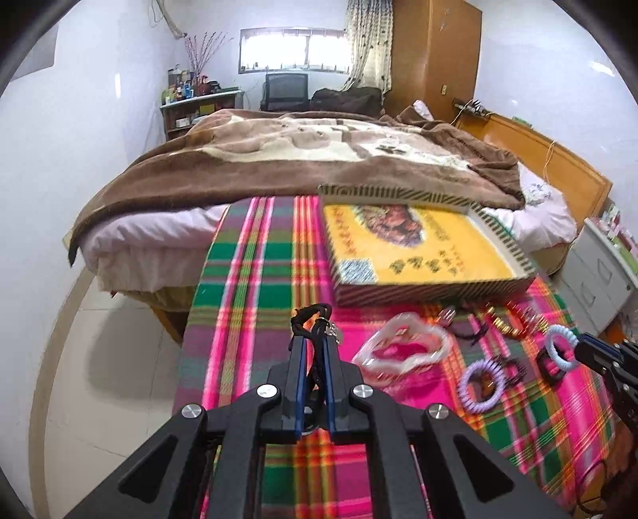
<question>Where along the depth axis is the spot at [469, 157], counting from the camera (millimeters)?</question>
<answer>1081 mm</answer>
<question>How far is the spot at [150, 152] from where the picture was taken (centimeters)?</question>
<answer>56.3 cm</answer>
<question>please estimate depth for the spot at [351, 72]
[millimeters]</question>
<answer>1826 mm</answer>
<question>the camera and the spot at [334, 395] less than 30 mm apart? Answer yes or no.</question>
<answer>no</answer>
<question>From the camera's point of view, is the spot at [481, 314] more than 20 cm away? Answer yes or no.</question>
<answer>yes</answer>
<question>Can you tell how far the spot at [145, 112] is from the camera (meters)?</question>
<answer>1.232 m</answer>
